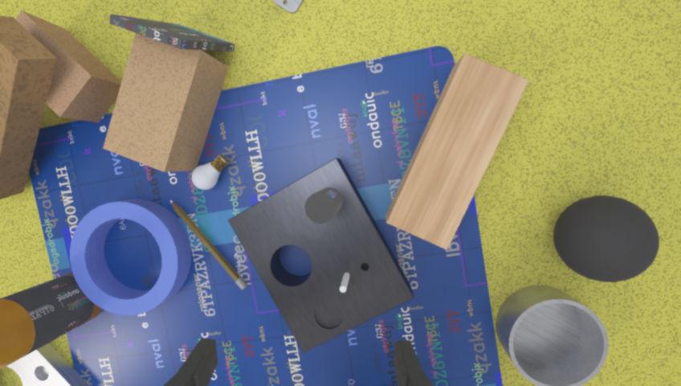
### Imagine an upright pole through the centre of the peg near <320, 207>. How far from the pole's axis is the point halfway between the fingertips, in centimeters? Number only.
4.3

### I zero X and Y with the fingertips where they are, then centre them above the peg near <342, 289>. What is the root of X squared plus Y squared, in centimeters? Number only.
2.2

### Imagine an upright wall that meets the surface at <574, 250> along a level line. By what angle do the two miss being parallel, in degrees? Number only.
28

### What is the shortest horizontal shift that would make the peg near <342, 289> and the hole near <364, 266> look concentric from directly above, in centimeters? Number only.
1.7

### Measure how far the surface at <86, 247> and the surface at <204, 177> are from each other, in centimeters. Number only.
13.3

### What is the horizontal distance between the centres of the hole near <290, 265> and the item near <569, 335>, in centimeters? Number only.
22.6

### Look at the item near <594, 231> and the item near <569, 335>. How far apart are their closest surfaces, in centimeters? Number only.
2.1

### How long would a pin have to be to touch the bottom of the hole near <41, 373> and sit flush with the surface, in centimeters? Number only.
0.6

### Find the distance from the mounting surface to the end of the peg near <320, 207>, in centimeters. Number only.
4.8

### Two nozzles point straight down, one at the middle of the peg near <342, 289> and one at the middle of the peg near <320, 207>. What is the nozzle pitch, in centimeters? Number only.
6.5

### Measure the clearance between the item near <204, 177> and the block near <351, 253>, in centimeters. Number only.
3.5

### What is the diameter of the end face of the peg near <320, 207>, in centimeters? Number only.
2.2

